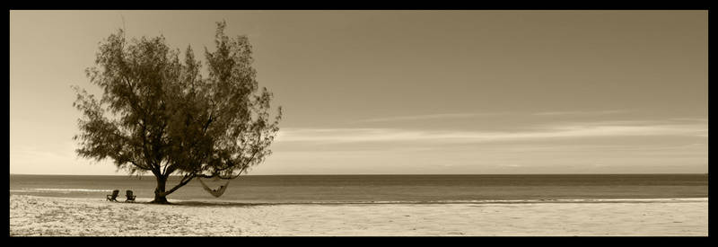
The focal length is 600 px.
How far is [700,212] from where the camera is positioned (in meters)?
30.3

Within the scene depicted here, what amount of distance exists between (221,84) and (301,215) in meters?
12.1

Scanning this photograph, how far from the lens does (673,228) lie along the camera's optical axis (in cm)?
2342

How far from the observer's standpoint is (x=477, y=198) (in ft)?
228

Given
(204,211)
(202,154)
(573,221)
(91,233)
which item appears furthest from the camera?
(202,154)

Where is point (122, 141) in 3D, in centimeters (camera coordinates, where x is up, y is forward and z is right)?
(-110, 3644, -1446)

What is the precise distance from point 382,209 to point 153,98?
51.7ft

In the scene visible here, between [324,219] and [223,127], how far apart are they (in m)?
13.3

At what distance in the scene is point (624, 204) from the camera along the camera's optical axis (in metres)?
36.8

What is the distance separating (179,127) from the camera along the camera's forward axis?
35.9 metres

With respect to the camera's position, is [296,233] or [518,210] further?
[518,210]

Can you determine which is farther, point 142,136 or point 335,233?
point 142,136

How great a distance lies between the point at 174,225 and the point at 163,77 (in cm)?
1579

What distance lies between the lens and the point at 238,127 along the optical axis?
124 feet

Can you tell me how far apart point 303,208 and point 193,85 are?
10.8 m

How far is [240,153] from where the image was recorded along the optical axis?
125ft

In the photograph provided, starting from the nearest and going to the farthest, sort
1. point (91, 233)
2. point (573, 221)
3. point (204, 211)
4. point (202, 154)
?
point (91, 233) < point (573, 221) < point (204, 211) < point (202, 154)

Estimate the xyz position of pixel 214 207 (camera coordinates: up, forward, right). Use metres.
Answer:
(-4.98, 35.56, -8.60)

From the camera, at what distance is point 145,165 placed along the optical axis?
37906 millimetres

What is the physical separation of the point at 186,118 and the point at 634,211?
2593cm

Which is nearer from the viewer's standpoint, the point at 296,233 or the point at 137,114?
the point at 296,233

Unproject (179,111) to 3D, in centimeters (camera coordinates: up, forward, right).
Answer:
(70, 3594, -1085)

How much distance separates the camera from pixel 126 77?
36125 millimetres
